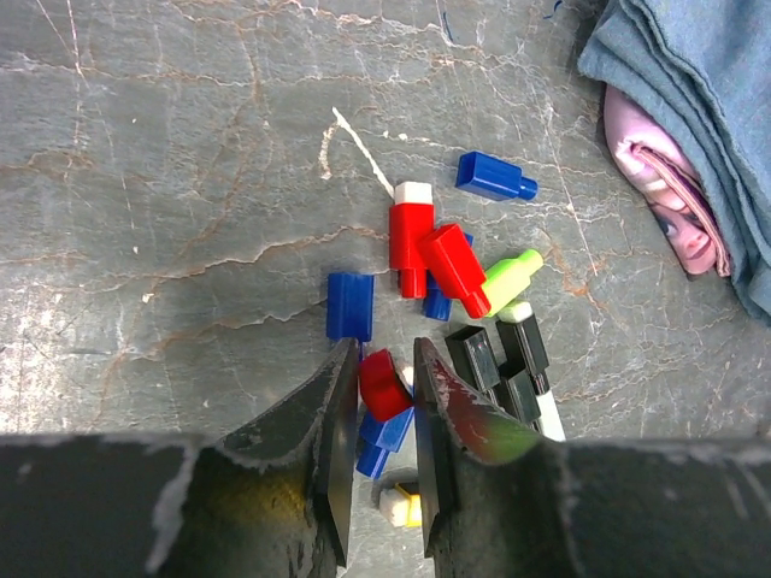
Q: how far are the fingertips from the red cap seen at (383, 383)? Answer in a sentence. The gap between the jaw tips and the red cap seen at (383, 383) is about 0.5 inches.
